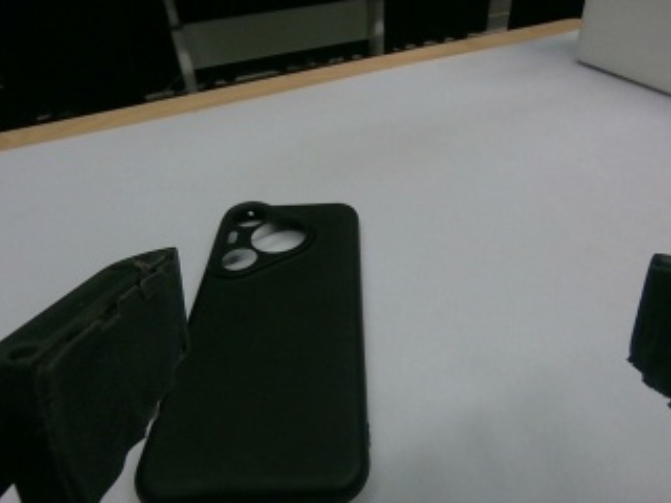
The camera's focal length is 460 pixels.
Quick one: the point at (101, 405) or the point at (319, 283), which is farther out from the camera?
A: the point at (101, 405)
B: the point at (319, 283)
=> B
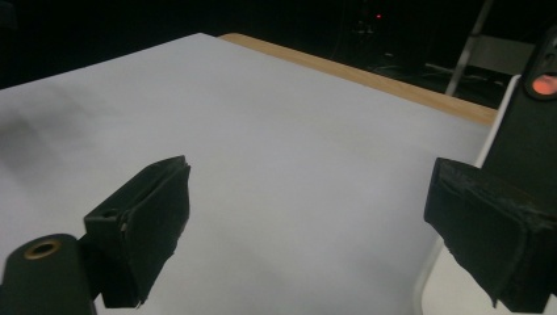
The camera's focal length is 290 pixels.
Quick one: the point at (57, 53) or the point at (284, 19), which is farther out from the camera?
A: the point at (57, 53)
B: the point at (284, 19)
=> B
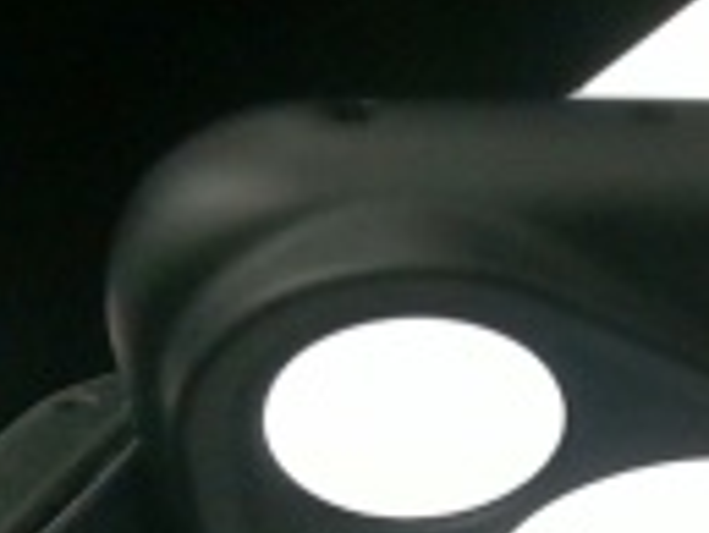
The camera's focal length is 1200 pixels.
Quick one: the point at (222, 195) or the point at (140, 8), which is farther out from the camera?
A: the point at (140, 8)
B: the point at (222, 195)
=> A
